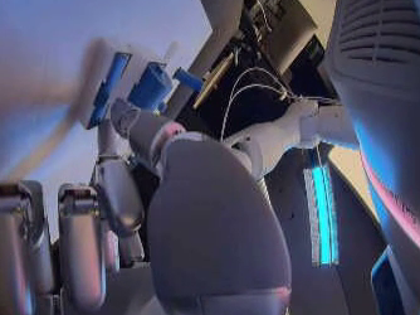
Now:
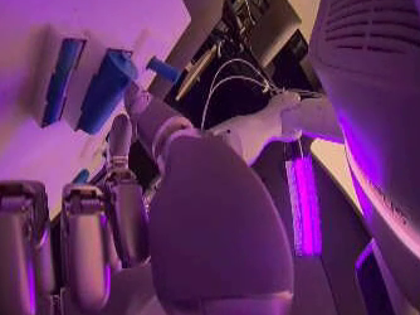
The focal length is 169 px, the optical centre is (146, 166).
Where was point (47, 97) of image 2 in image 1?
[94, 104]
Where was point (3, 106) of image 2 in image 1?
[55, 109]
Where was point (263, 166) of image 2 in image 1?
[282, 174]
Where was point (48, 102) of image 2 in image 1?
[95, 108]
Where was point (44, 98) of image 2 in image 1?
[92, 105]
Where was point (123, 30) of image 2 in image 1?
[157, 45]
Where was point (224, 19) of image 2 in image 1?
[241, 27]
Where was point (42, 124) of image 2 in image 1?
[88, 128]
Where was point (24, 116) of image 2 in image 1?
[73, 120]
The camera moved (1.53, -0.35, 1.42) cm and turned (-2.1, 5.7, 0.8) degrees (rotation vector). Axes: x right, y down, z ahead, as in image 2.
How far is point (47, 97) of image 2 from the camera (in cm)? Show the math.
In image 1: (94, 104)
Lens distortion: too large to triangulate
Depth ~ 9.3 cm
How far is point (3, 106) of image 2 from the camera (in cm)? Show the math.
In image 1: (55, 109)
Lens distortion: too large to triangulate
Depth ~ 7.5 cm
